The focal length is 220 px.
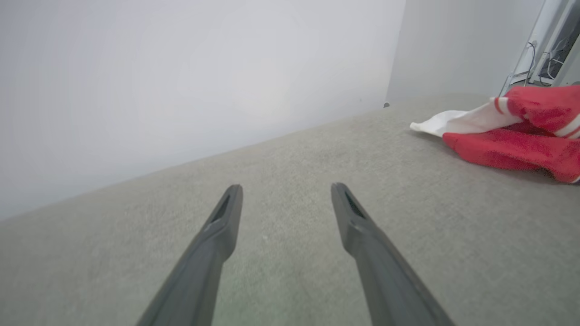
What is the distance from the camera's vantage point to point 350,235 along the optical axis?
0.259ft

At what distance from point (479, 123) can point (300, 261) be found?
266 millimetres

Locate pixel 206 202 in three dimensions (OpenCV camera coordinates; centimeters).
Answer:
(-8.5, 4.8, 23.3)

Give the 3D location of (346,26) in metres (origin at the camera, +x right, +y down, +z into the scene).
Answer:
(0.133, -0.296, 0.506)

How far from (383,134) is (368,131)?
0.077 ft

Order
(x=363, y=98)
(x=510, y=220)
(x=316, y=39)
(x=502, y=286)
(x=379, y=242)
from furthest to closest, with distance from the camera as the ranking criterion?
(x=363, y=98) > (x=316, y=39) > (x=510, y=220) > (x=502, y=286) > (x=379, y=242)

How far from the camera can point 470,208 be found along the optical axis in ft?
0.68

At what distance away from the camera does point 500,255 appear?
16.8 cm

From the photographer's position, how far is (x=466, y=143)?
263 millimetres

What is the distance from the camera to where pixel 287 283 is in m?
0.16

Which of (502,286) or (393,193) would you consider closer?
(502,286)

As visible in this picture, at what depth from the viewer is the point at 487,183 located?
23.4cm

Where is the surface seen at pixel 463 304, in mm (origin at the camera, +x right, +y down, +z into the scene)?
(117, 99, 142)

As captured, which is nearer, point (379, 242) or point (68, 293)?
point (379, 242)

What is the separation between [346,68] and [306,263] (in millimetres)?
516

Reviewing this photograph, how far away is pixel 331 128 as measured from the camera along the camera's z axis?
359 mm

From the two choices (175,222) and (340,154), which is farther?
(340,154)

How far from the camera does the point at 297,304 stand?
14.6 centimetres

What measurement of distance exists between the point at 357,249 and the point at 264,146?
0.26 meters

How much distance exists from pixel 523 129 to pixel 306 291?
0.934ft

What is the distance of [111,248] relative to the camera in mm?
191

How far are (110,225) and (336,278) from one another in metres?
0.22

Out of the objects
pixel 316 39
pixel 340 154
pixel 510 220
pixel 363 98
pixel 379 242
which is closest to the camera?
pixel 379 242
